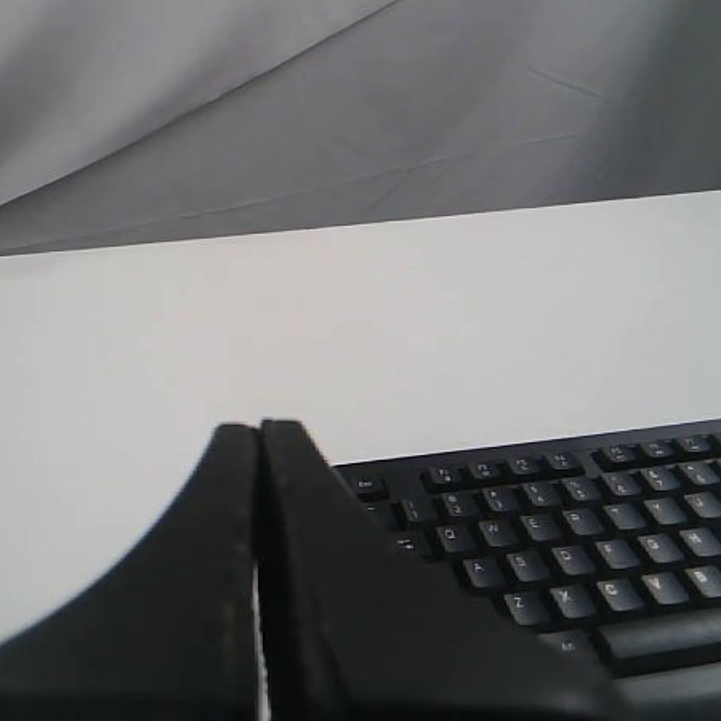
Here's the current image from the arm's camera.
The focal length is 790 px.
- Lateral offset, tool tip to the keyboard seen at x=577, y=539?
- Right 13.5 cm.
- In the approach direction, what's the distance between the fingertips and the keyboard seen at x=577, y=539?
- 17.6 cm.
